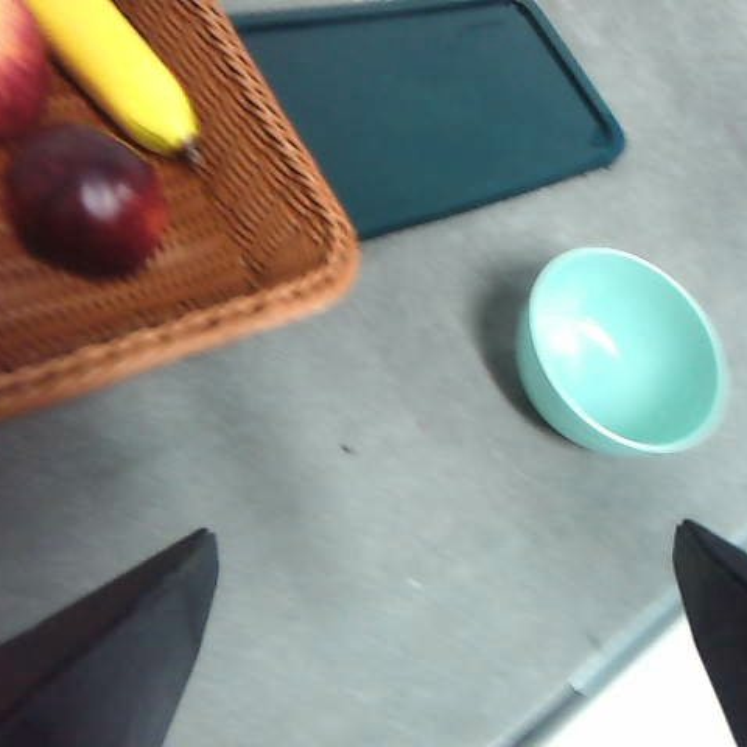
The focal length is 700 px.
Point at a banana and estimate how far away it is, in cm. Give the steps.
Position in the image: (115, 67)
Opposite edges: (89, 97), (149, 45)
Span in the image = sqrt((149 - 89)^2 + (97 - 45)^2) = 79 px
Actual span: about 3.8 cm
Depth = focal length * actual span / span in the image = 700 * 3.8 / 79 = 33.7 cm
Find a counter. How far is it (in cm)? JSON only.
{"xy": [405, 514], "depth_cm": 35.5}
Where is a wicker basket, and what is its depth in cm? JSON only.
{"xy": [249, 232], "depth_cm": 36.3}
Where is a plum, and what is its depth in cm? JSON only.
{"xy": [84, 198], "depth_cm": 28.8}
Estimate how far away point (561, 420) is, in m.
0.384
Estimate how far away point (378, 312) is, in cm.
39.7
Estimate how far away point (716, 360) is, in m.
0.404
